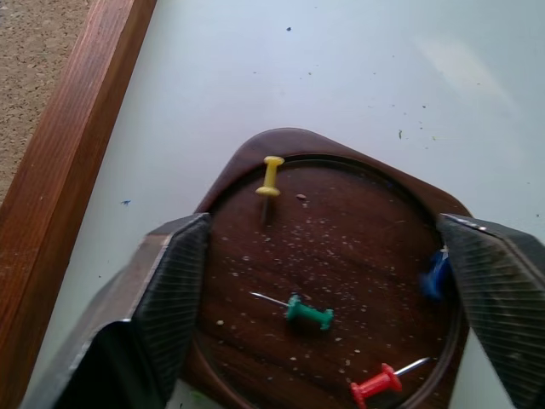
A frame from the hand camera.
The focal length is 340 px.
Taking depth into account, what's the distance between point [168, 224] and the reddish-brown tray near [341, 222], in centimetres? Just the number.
5.6
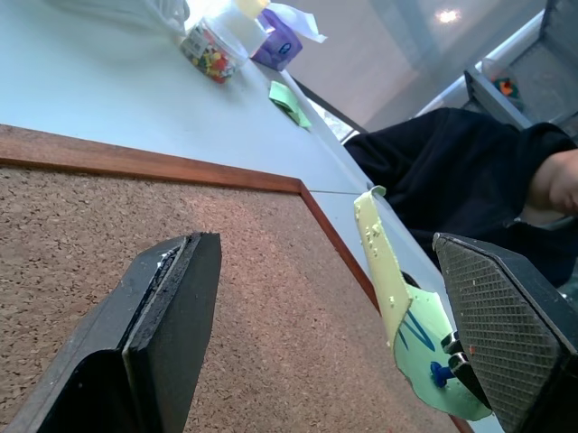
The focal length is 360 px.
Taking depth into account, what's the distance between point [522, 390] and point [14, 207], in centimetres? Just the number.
14.8
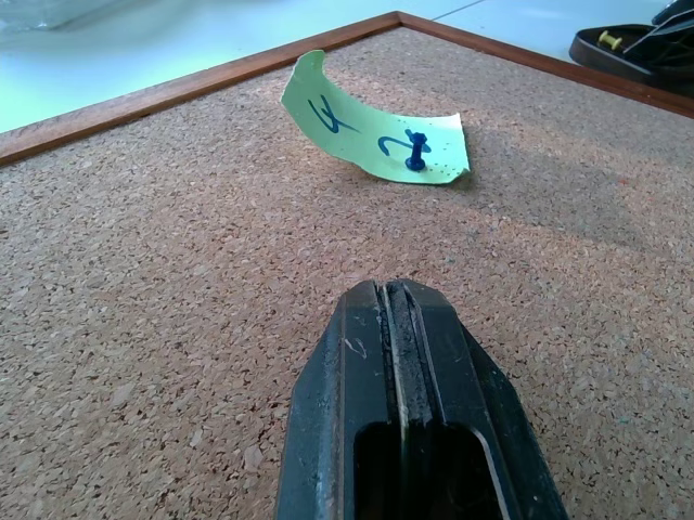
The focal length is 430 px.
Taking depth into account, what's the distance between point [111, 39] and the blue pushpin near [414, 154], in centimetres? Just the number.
22.1
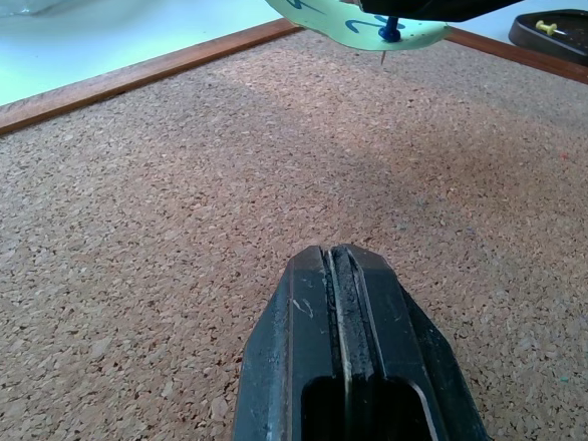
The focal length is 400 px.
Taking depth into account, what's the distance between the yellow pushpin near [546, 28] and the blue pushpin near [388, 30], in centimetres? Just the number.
21.1
